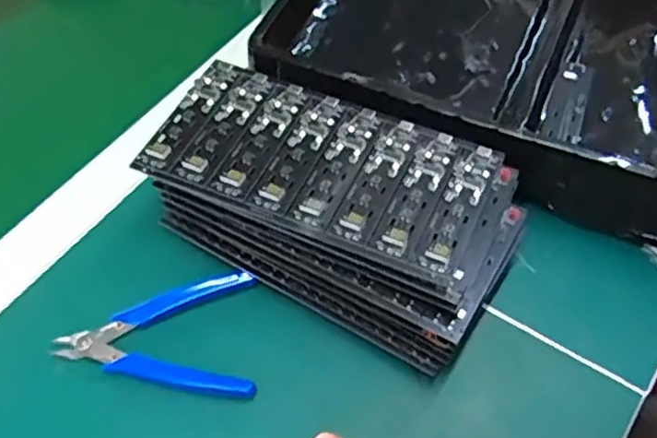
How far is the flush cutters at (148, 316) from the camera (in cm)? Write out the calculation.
Edge pixels: (54, 352), (256, 281)
Physical size ~ 12.8 cm
Size in the image = sqrt((256 - 54)**2 + (352 - 281)**2) = 214 px
Focal length ~ 690 px
Depth = focal length * physical size / size in the image = 690 * 12.8 / 214 = 41.3 cm
